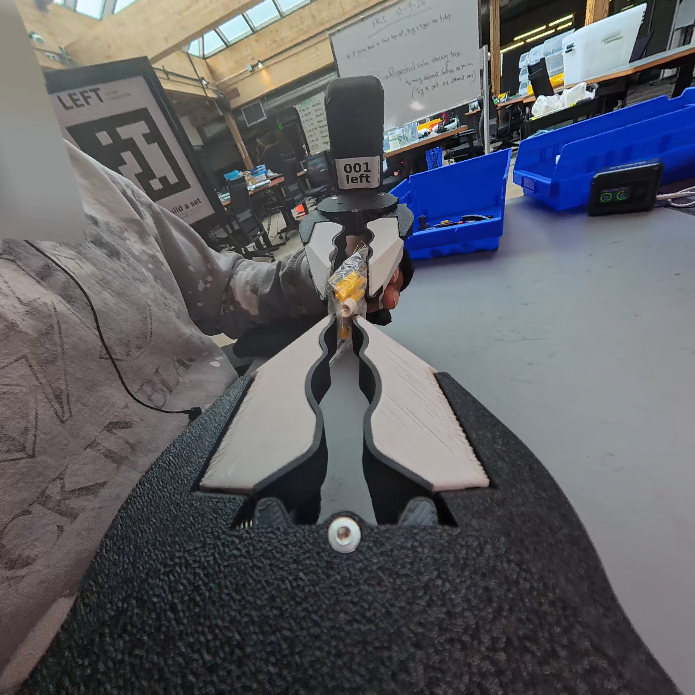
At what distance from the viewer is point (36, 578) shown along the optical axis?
0.568ft

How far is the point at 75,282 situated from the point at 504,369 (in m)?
0.364

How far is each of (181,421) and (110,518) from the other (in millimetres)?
86

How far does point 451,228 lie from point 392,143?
2688 mm

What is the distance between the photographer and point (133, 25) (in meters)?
4.246

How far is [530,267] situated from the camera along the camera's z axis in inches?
15.26

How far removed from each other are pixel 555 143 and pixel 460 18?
76.11 inches

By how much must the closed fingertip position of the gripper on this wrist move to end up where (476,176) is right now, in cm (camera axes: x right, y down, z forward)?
(27.8, -35.5, 47.6)

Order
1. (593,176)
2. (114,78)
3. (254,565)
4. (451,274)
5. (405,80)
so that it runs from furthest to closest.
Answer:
(405,80) → (114,78) → (593,176) → (451,274) → (254,565)

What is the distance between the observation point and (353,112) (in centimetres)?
22.5

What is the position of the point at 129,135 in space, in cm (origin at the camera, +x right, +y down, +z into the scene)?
(-43.7, -42.4, 58.4)

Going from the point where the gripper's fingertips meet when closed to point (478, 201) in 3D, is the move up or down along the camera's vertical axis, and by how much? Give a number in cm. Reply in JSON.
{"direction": "up", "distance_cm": 31.3}

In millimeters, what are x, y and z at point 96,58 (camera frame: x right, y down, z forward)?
(-3840, -4416, 4460)

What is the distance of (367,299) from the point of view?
17.7 cm

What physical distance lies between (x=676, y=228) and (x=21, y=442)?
0.662 meters

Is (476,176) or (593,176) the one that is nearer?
(593,176)

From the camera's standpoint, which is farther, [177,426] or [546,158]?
[546,158]

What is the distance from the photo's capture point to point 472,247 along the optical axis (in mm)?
469

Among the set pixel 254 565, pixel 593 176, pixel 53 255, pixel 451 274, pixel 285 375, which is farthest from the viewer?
pixel 593 176

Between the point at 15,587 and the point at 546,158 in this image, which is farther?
the point at 546,158

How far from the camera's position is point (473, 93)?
6.348 ft

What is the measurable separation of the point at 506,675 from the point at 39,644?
0.959 ft

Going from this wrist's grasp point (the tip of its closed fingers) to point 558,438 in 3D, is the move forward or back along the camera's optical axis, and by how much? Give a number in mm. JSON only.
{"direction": "forward", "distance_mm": 41}

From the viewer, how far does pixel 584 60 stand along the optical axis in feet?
9.870

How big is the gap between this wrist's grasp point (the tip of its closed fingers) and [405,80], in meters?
2.538

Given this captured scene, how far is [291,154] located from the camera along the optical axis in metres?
4.174

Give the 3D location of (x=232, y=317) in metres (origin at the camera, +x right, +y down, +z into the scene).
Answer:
(-0.170, -0.045, 0.433)
